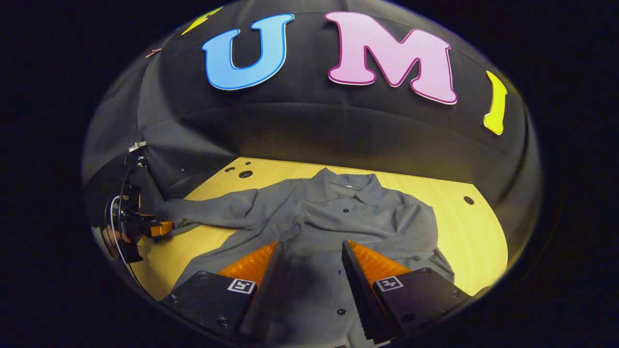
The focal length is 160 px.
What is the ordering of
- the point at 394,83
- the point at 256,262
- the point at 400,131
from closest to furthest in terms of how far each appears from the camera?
the point at 256,262 → the point at 394,83 → the point at 400,131

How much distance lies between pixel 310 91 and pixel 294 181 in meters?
0.310

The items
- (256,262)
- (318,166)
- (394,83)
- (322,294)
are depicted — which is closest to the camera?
(256,262)

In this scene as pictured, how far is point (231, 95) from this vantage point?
0.383 meters

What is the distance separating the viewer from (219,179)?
506mm

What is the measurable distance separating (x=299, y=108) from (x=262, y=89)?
0.130 metres

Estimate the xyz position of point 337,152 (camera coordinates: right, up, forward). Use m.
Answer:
(0.093, 0.097, 0.519)

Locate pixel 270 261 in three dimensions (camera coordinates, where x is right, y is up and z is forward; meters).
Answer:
(-0.032, -0.076, 0.105)

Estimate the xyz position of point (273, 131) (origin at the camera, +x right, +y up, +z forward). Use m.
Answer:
(-0.121, 0.174, 0.484)

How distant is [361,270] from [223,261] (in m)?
0.274

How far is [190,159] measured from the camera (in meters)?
0.540

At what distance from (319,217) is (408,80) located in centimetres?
45.6

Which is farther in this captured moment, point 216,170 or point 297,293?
point 216,170

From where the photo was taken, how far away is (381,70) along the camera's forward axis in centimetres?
26.9

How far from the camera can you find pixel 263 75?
0.329 m

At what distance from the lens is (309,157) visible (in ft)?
1.836

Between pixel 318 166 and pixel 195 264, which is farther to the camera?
pixel 318 166

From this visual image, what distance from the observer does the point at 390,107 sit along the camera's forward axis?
0.347m

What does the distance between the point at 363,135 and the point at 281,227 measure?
37.2 cm

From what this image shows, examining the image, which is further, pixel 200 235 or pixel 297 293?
pixel 200 235

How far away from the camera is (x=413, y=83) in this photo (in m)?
0.262

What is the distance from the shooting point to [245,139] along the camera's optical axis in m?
0.527

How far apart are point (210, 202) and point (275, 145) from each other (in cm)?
31.2
